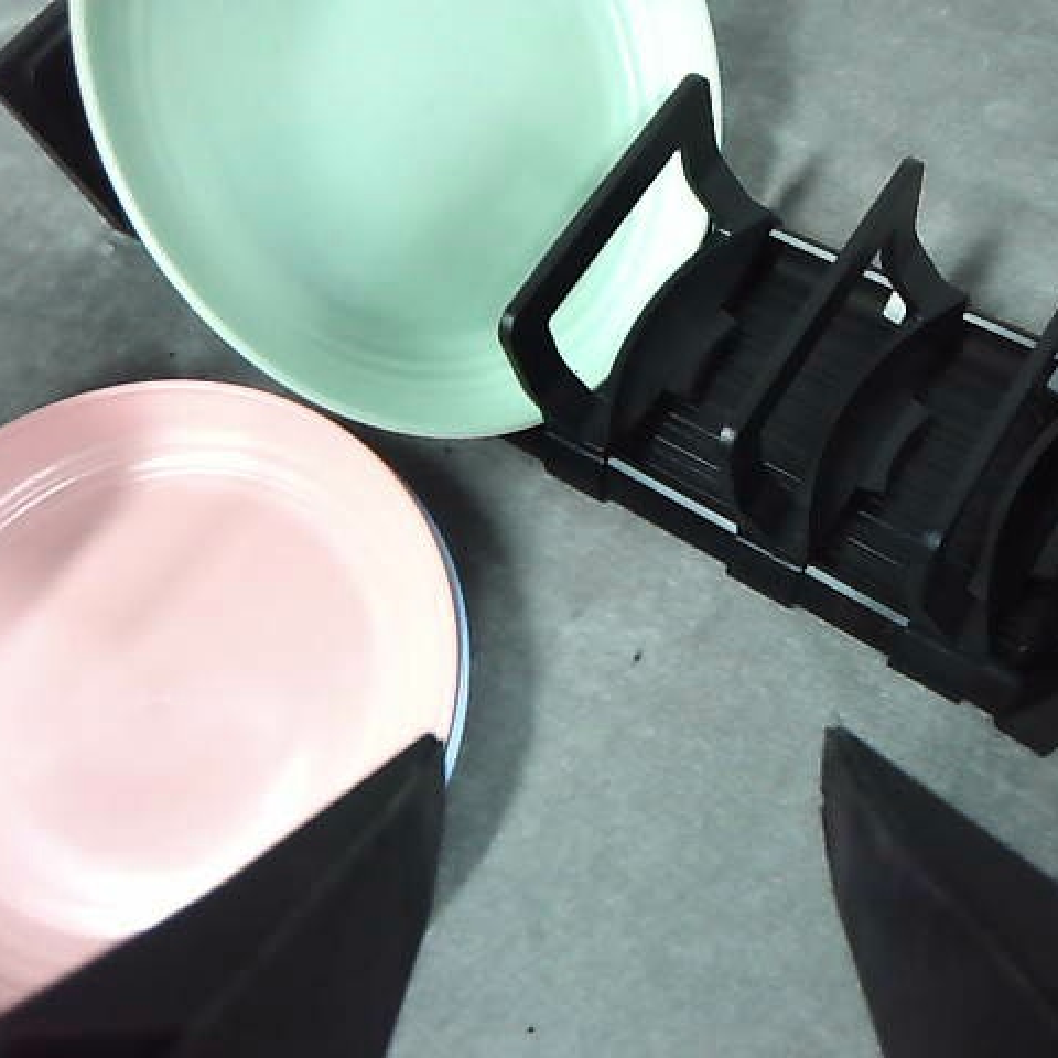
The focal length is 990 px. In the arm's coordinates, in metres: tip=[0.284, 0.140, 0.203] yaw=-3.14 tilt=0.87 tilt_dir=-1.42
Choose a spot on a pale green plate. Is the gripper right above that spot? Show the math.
Pale green plate: pixel (371, 199)
Where the gripper would land: (729, 924)
Gap right in the picture ≈ -0.093 m
Gap up in the picture ≈ 0.192 m
Picture right, in the arm's axes = (cos(yaw), sin(yaw)) = (cos(-3.14), sin(-3.14)) = (-1.000, -0.002)
Picture up, in the arm's axes = (-sin(yaw), cos(yaw)) = (0.002, -1.000)
Move = gap right × picture right + gap up × picture up = -0.093 × (-1.000, -0.002) + 0.192 × (0.002, -1.000) = (0.093, -0.192) m
Goal = tip + move = (0.284, 0.140) + (0.093, -0.192) = (0.377, -0.052) m
Distance to move = √(0.093² + (-0.192)²) = 0.213 m
Lined up (within 0.02 m)? 0.213 ≥ 0.02, so no
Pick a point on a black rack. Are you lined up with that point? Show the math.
Black rack: pixel (898, 508)
Where the gripper would land: (729, 924)
Gap right in the picture ≈ 0.058 m
Gap up in the picture ≈ 0.120 m
Picture right, in the arm's axes = (cos(yaw), sin(yaw)) = (cos(-3.14), sin(-3.14)) = (-1.000, -0.002)
Picture up, in the arm's axes = (-sin(yaw), cos(yaw)) = (0.002, -1.000)
Move = gap right × picture right + gap up × picture up = 0.058 × (-1.000, -0.002) + 0.120 × (0.002, -1.000) = (-0.058, -0.120) m
Goal = tip + move = (0.284, 0.140) + (-0.058, -0.120) = (0.226, 0.020) m
Distance to move = √((-0.058)² + (-0.120)²) = 0.133 m
Lined up (within 0.02 m)? 0.133 ≥ 0.02, so no
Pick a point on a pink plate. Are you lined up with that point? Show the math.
Pink plate: pixel (150, 664)
Where the gripper would land: (729, 924)
Gap right in the picture ≈ -0.181 m
Gap up in the picture ≈ 0.076 m
Picture right, in the arm's axes = (cos(yaw), sin(yaw)) = (cos(-3.14), sin(-3.14)) = (-1.000, -0.002)
Picture up, in the arm's axes = (-sin(yaw), cos(yaw)) = (0.002, -1.000)
Move = gap right × picture right + gap up × picture up = -0.181 × (-1.000, -0.002) + 0.076 × (0.002, -1.000) = (0.181, -0.076) m
Goal = tip + move = (0.284, 0.140) + (0.181, -0.076) = (0.465, 0.064) m
Distance to move = √(0.181² + (-0.076)²) = 0.196 m
Lined up (within 0.02 m)? 0.196 ≥ 0.02, so no
